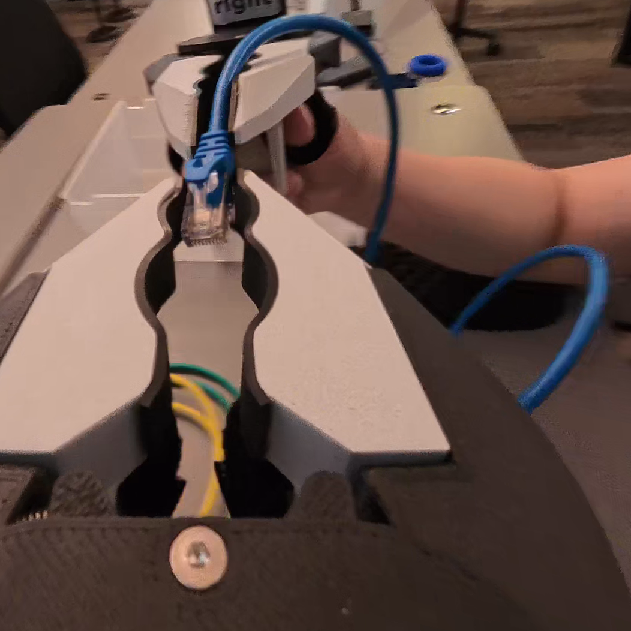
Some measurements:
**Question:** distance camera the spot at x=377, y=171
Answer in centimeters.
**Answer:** 33.2cm

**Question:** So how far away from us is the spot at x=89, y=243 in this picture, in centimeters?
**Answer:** 9.4cm

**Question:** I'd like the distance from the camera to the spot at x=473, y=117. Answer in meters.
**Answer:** 0.701m

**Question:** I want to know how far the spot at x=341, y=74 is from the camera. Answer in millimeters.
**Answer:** 819mm

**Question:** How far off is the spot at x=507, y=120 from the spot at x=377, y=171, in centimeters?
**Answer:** 191.9cm

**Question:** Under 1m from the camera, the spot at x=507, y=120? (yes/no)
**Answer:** no

